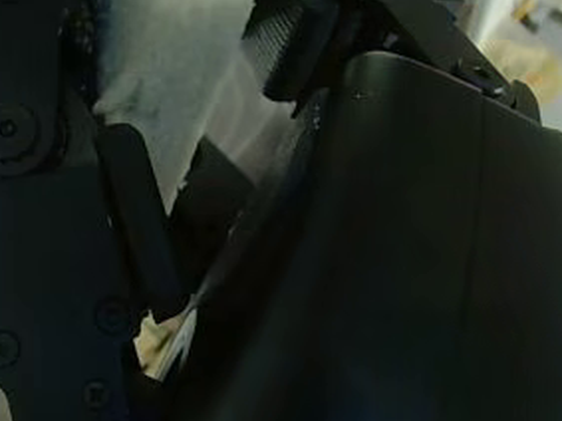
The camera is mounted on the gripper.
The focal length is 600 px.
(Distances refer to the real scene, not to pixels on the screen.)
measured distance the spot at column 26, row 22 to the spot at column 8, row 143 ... 1.6 cm.
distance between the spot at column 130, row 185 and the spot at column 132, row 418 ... 2.9 cm.
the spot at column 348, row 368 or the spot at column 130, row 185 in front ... The spot at column 348, row 368.
